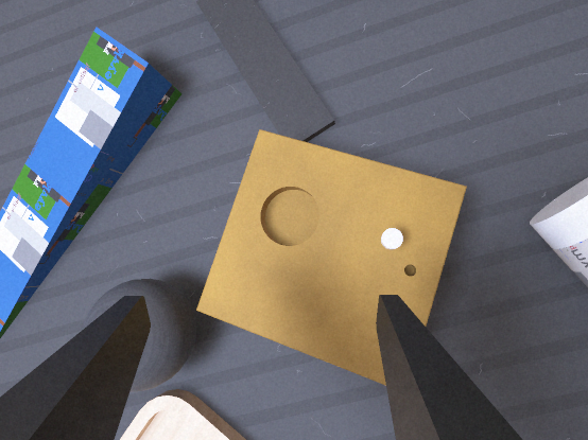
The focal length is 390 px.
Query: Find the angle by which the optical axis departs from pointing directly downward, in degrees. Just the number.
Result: 12
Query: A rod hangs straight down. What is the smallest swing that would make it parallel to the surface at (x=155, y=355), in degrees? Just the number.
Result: 42
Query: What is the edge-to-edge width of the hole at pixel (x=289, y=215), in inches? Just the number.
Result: 1.1
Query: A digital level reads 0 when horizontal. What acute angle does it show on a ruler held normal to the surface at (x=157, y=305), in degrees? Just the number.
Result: 33
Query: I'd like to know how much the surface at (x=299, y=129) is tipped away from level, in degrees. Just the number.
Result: 0
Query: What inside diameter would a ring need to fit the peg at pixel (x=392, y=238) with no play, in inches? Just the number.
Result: 0.3
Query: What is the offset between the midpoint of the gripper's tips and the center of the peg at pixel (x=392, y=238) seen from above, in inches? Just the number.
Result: 1.7
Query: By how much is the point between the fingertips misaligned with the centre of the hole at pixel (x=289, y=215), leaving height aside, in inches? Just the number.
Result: 1.4
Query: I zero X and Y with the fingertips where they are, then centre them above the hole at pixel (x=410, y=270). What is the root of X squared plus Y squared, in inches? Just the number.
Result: 1.8
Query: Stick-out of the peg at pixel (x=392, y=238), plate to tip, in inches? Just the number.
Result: 0.4
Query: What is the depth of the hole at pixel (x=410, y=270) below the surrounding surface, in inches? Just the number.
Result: 0.3
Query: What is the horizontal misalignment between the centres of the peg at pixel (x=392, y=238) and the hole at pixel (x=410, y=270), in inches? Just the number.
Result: 0.6
